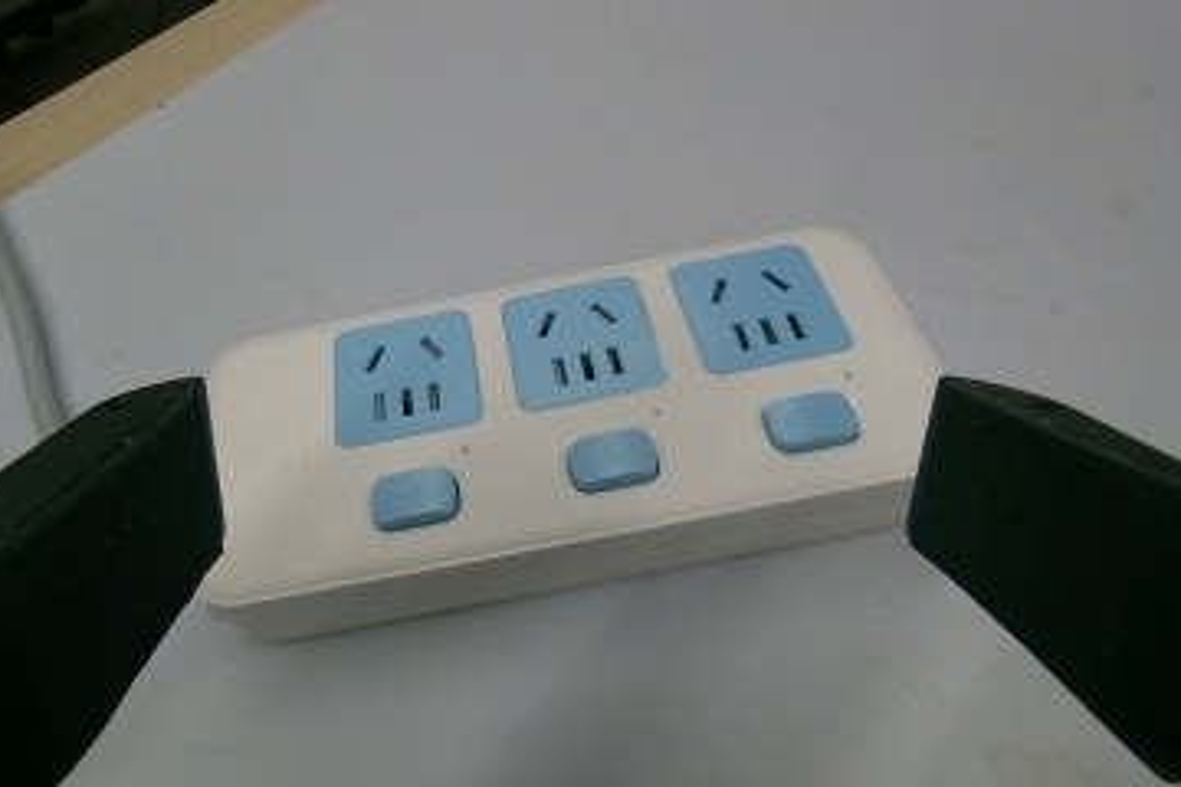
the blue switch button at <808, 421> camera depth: 148 millimeters.
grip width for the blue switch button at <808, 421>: 12 millimeters.
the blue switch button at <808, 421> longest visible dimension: 19 millimeters.
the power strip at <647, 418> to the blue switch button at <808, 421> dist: 33 millimeters.
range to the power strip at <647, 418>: 155 millimeters.
